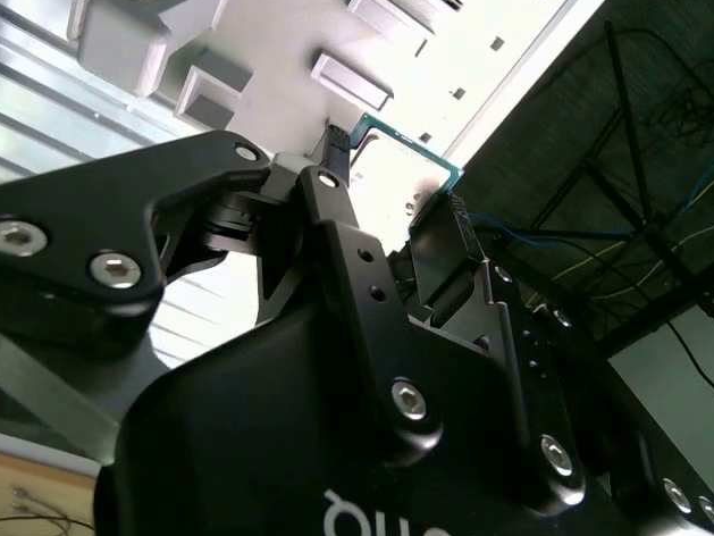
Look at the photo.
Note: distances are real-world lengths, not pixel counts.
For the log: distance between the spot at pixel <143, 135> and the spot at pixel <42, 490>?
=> about 0.978 m
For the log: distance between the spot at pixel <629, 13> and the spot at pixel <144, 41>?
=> about 1.205 m
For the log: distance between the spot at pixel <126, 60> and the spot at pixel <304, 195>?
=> about 0.123 m
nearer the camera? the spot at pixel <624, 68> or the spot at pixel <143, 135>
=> the spot at pixel <143, 135>
